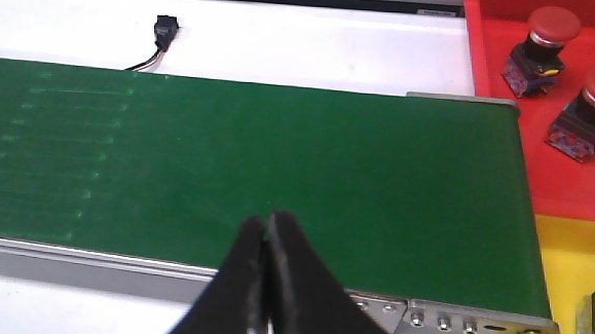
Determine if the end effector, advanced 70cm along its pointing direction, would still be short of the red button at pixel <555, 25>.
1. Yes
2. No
2
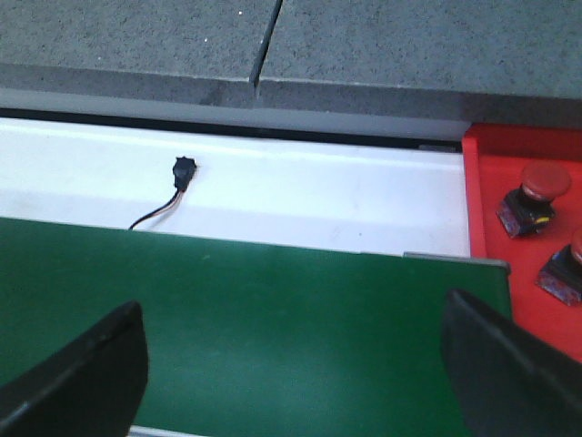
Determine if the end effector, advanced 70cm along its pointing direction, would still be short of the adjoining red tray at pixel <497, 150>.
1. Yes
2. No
2
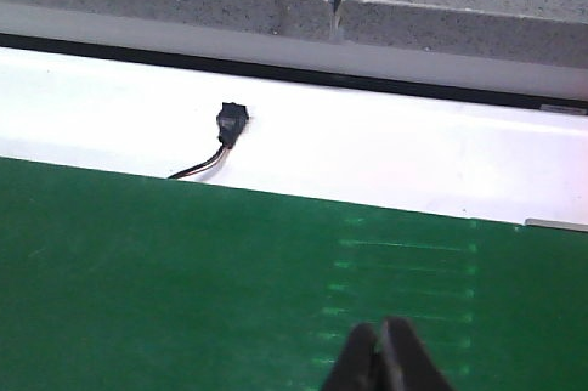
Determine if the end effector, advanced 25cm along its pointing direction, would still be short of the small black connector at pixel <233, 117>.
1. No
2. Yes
2
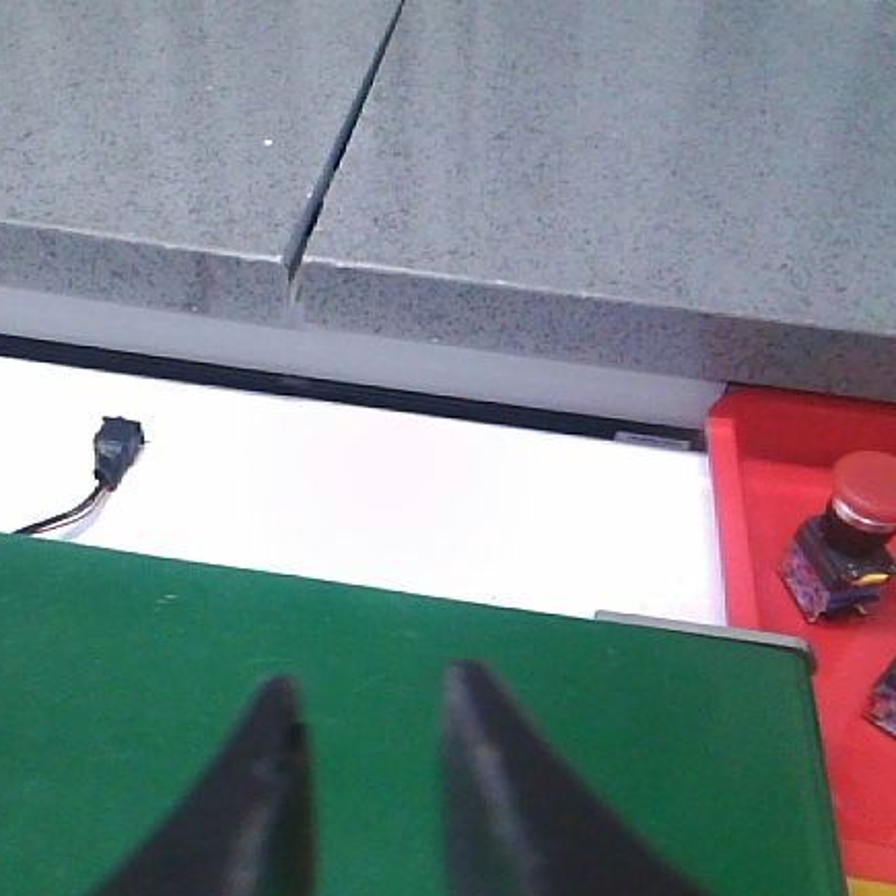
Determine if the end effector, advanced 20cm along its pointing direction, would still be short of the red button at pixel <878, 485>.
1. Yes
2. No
1
